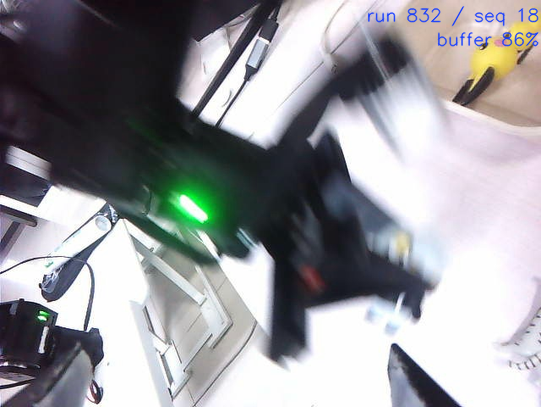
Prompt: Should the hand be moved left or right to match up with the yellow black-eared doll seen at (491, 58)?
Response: right

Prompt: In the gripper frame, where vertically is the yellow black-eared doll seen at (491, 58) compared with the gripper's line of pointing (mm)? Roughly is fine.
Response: 24 mm up

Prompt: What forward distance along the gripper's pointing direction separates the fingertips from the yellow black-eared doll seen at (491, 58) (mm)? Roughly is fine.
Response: around 237 mm

